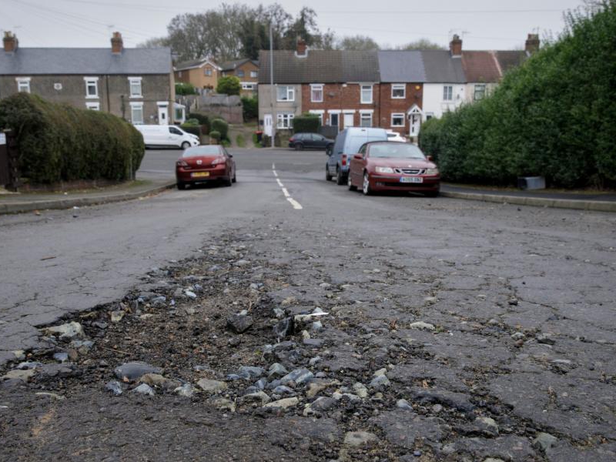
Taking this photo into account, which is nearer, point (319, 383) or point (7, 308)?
point (319, 383)

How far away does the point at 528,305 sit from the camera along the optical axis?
462 centimetres

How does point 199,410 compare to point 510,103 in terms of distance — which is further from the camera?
point 510,103

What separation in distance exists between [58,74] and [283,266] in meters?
62.1

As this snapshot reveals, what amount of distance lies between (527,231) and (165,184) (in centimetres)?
1541

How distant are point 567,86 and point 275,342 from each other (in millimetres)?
13849

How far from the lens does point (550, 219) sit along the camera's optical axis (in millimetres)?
10907

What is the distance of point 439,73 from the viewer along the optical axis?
6384 centimetres

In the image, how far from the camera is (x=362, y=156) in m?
18.3

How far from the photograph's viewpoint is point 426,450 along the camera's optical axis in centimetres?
242

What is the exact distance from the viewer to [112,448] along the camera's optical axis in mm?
2410

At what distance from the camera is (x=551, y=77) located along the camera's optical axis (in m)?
15.4

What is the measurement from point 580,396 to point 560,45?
15.6 meters

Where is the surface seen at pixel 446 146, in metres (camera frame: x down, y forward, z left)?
(-3.01, 20.69, -4.93)

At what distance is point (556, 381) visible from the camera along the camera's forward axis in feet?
10.2

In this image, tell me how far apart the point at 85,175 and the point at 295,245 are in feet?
42.3

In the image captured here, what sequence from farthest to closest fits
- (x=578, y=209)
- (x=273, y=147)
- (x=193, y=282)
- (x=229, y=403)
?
(x=273, y=147), (x=578, y=209), (x=193, y=282), (x=229, y=403)

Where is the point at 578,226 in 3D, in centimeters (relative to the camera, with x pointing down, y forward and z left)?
(-7, 976, -454)

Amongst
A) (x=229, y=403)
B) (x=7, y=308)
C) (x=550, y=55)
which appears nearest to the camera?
(x=229, y=403)

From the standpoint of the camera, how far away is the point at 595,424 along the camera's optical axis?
264 cm

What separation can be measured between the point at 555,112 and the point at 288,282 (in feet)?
40.3

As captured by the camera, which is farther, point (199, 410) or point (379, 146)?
point (379, 146)

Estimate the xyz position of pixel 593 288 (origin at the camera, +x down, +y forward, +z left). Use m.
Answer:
(0.51, 5.19, -2.55)
